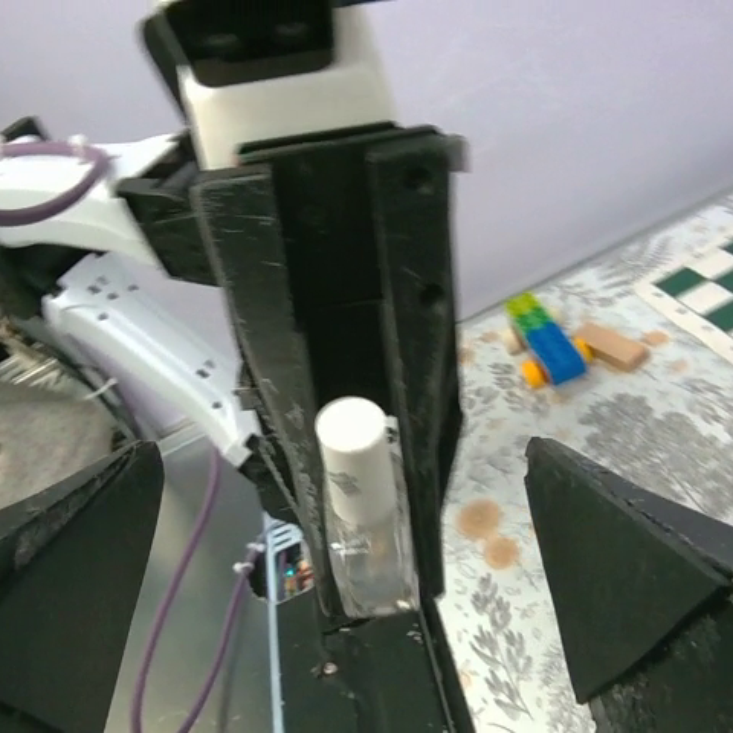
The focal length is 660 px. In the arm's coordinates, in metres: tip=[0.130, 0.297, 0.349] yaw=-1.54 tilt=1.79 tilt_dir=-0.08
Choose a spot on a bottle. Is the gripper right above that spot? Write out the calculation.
Bottle: at (368, 530)
Spot straight below the gripper: (346, 462)
Gap right in the picture ≈ -0.004 m
Gap up in the picture ≈ -0.003 m
Picture right, in the arm's axes = (cos(yaw), sin(yaw)) = (cos(-1.54), sin(-1.54)) = (0.031, -1.000)
Picture up, in the arm's axes = (-sin(yaw), cos(yaw)) = (1.000, 0.031)
Move = gap right · picture right + gap up · picture up = -0.004 · (0.031, -1.000) + (-0.003) · (1.000, 0.031) = (-0.003, 0.004) m
Goal = tip + move = (0.130, 0.297) + (-0.003, 0.004) = (0.127, 0.301) m
Length of the move = √((-0.003)² + 0.004²) = 0.005 m
Lined up (within 0.02 m)? 0.005 < 0.02, so yes
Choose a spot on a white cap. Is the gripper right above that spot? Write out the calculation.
White cap: at (350, 419)
Spot straight below the gripper: (346, 462)
Gap right in the picture ≈ 0.006 m
Gap up in the picture ≈ 0.003 m
Picture right, in the arm's axes = (cos(yaw), sin(yaw)) = (cos(-1.54), sin(-1.54)) = (0.031, -1.000)
Picture up, in the arm's axes = (-sin(yaw), cos(yaw)) = (1.000, 0.031)
Move = gap right · picture right + gap up · picture up = 0.006 · (0.031, -1.000) + 0.003 · (1.000, 0.031) = (0.003, -0.006) m
Goal = tip + move = (0.130, 0.297) + (0.003, -0.006) = (0.133, 0.291) m
Length of the move = √(0.003² + (-0.006)²) = 0.007 m
Lined up (within 0.02 m)? 0.007 < 0.02, so yes
